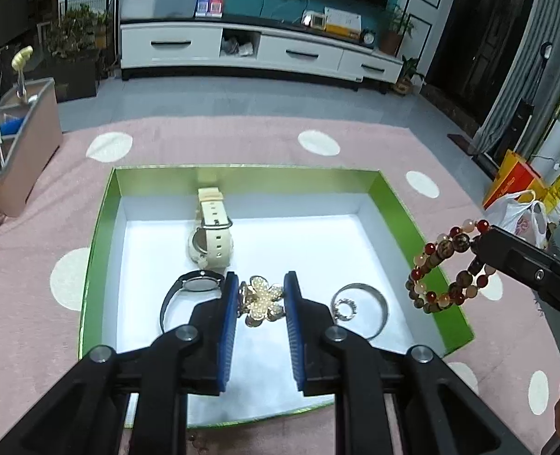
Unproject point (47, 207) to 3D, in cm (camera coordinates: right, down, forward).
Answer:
(-26.8, -1.8, 24.7)

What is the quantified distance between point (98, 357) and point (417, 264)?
15.7cm

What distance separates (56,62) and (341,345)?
1818mm

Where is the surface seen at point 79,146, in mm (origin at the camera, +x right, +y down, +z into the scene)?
(-288, -112, 320)

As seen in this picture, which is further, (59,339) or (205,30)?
(205,30)

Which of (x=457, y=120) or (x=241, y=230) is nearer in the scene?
(x=241, y=230)

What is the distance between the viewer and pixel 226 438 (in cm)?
16.6

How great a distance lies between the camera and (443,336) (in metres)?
0.211

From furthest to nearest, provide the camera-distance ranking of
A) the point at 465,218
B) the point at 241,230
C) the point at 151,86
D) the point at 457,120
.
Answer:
the point at 457,120 > the point at 151,86 > the point at 465,218 > the point at 241,230

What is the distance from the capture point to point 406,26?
1749 millimetres

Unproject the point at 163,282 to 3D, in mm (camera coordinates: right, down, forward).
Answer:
(-104, 51, 236)

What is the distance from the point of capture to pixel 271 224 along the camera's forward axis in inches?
12.12

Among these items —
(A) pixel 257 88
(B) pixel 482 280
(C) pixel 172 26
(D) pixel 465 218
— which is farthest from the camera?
(A) pixel 257 88

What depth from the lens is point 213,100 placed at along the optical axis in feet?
4.538

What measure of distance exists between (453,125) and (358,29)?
1.226m

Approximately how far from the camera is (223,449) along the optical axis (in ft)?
0.523

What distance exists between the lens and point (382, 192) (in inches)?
11.65

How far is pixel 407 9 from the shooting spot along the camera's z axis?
67.00 inches

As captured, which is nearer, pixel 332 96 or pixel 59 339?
pixel 59 339

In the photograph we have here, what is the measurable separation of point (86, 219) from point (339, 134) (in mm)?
422

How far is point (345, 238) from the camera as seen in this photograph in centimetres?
32.1

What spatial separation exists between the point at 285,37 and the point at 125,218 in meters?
1.700

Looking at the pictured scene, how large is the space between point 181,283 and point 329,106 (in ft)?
5.502
